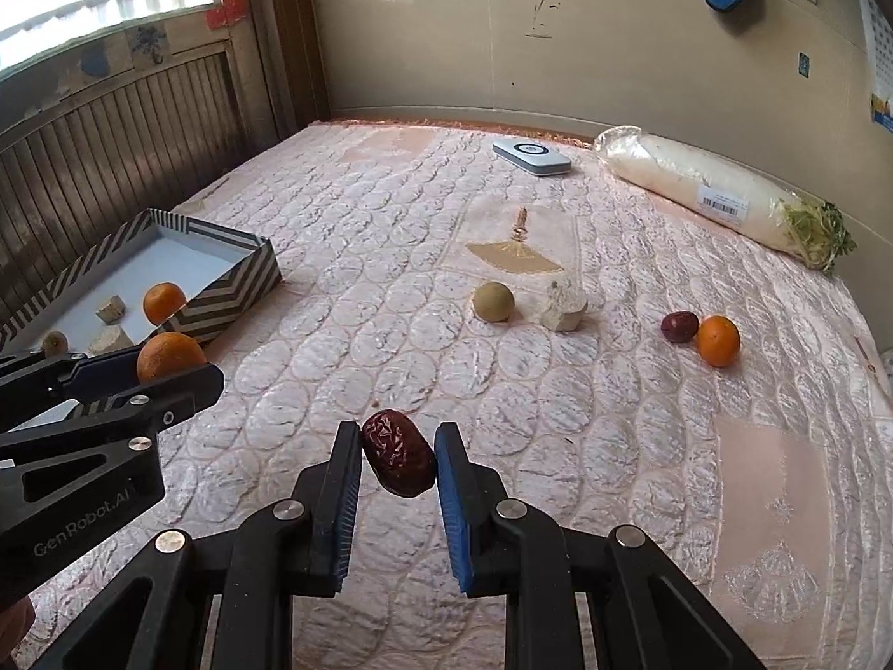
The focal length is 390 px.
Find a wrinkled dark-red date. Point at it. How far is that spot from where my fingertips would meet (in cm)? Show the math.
Where the fingertips would meet: at (393, 444), depth ≈ 12.9 cm
Wrinkled dark-red date: at (398, 460), depth ≈ 10.7 cm
Forward = object depth − fingertip depth = 10.7 − 12.9 = -2.2 cm
Right of the fingertips ≈ 0.1 cm
Down from the fingertips ≈ -0.1 cm
Total distance = √(forward² + right² + down²) = √((-2.2)² + 0.1² + (-0.1)²) = 2.2 cm
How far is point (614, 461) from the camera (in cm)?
15.8
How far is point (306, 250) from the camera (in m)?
0.313
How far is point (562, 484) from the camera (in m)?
0.155
